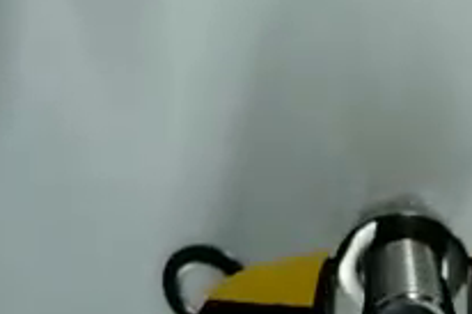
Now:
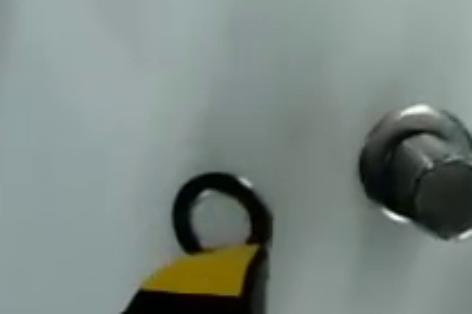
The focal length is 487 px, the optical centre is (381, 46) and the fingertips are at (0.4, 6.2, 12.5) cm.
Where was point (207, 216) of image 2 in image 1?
[192, 282]
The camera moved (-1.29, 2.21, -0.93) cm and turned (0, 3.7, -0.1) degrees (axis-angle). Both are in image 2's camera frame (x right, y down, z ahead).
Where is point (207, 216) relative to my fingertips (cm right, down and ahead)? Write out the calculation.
Same point in image 1: (192, 282)
Lens distortion: too large to triangulate
Estimated depth ≈ 15.1 cm
Right of the camera ≈ -5.9 cm
Down from the camera ≈ 5.8 cm
From the fingertips = (right, down, depth) - fingertips = (-5.9, 5.8, 15.1) - (0.4, 6.2, 12.5) = (-6.3, -0.4, 2.6) cm
Would closing now pinch that exact spot? no
